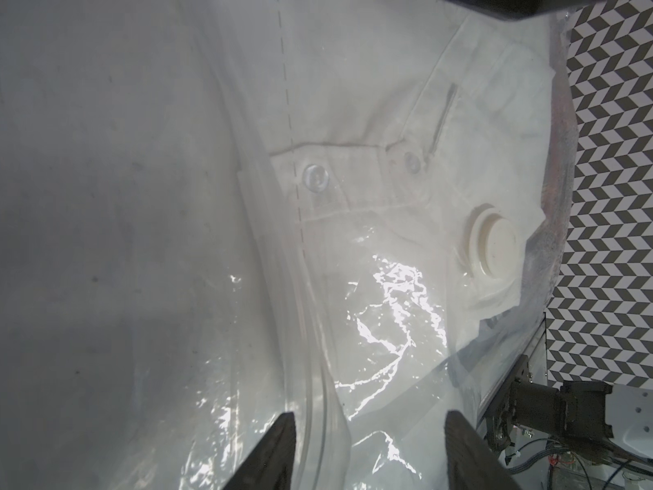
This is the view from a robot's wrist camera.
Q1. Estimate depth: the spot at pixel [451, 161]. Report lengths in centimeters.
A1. 17.5

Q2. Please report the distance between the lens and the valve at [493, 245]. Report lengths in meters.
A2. 0.187

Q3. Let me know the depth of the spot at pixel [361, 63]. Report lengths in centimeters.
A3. 14.3

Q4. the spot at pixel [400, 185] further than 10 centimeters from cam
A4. Yes

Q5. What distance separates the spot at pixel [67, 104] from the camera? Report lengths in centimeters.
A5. 8.9

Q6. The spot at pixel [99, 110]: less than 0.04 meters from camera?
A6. No

